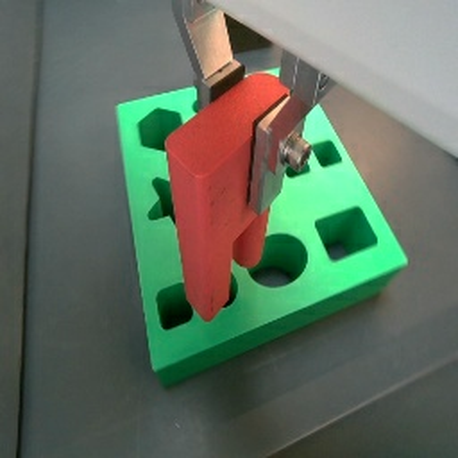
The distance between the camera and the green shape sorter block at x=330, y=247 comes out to 12.0 inches.
